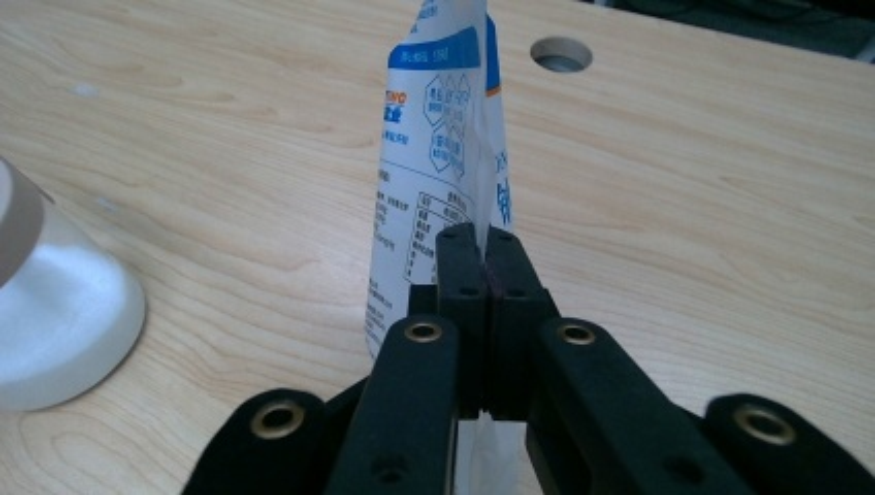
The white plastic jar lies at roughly 19.4 cm from the camera.
